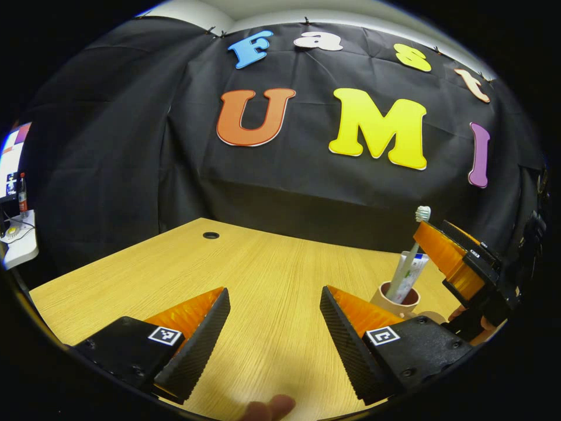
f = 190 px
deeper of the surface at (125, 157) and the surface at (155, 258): the surface at (125, 157)
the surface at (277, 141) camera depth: 0.585 m
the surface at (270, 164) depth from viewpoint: 0.604 m
